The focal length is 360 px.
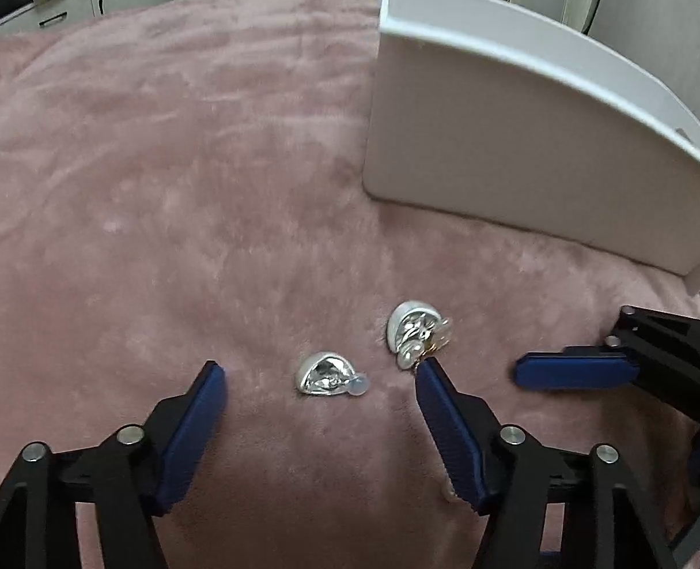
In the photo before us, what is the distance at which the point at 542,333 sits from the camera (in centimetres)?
15.3

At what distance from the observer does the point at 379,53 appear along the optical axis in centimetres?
11.3

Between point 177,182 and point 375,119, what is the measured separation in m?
0.107

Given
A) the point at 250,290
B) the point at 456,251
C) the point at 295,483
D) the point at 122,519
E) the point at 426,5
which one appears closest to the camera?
the point at 122,519

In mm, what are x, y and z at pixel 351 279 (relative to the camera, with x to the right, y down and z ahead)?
(1, -2, 156)

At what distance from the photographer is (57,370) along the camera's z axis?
105 mm

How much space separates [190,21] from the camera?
12.13 inches

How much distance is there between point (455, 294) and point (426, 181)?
0.058m

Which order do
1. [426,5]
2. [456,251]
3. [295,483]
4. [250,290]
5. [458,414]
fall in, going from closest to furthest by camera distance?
[458,414] < [295,483] < [250,290] < [456,251] < [426,5]

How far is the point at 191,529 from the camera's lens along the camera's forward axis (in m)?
0.090

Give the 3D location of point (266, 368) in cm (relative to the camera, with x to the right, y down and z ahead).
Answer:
(-3.1, 3.2, 12.9)

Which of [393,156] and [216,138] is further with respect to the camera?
[216,138]

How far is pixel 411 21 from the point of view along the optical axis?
0.712ft

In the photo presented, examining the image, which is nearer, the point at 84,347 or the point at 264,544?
the point at 264,544

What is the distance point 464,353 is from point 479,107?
0.103 metres

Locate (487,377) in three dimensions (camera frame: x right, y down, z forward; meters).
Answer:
(0.060, 0.040, 0.141)

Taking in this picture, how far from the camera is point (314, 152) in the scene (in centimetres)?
19.5

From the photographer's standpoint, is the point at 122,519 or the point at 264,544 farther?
the point at 264,544

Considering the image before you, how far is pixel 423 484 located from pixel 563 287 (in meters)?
0.126

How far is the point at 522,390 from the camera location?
0.139 m

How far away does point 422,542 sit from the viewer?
102 mm

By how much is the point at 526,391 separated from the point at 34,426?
209 millimetres

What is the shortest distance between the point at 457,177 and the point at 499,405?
108 mm
